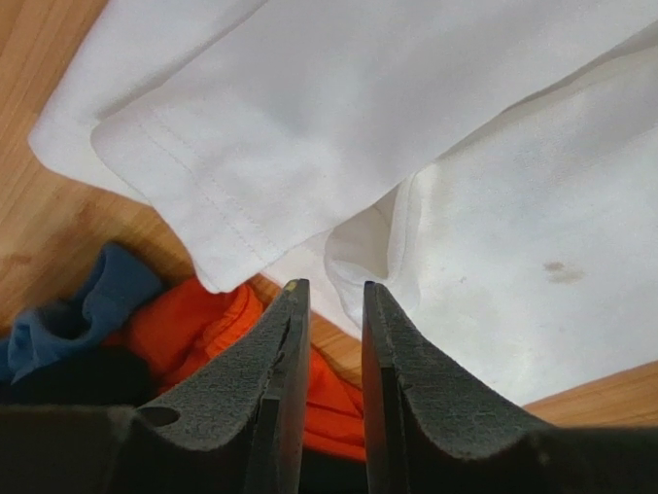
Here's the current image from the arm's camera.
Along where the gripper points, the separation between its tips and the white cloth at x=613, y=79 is 42 millimeters.
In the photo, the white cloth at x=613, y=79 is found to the right of the gripper.
